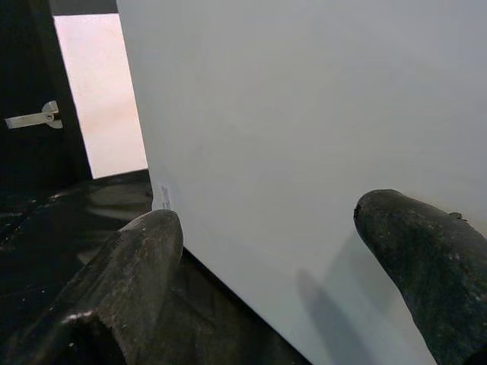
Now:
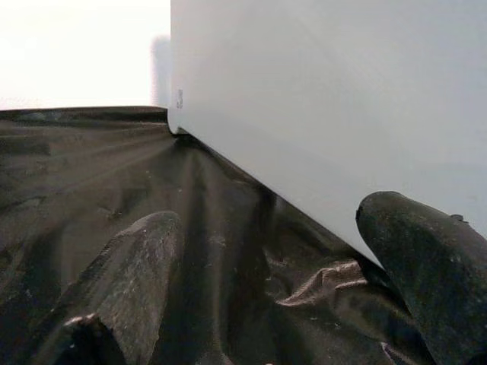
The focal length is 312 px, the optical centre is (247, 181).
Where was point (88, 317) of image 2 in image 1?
on the gripper
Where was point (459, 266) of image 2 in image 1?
on the gripper
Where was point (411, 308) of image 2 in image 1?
on the gripper
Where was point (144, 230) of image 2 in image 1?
on the gripper
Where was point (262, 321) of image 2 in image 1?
out of view
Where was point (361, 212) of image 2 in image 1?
on the gripper
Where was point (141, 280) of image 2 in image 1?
on the gripper
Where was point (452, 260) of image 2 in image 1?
on the gripper
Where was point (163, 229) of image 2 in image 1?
on the gripper
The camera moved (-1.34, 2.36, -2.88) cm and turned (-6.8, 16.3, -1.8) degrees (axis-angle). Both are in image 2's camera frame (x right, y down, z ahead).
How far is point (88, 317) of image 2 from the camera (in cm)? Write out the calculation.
Same point in image 1: it moves with the camera, so can't triangulate
Depth ≈ 5.6 cm
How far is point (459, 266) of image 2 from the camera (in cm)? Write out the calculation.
Same point in image 1: it moves with the camera, so can't triangulate
Depth ≈ 6.2 cm
